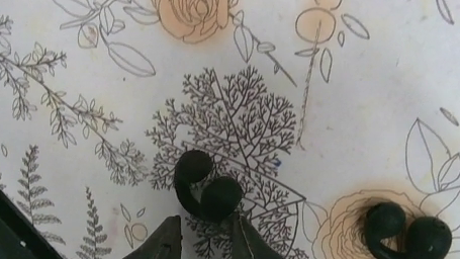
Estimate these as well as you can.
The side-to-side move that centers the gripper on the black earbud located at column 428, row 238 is 0.072m right.
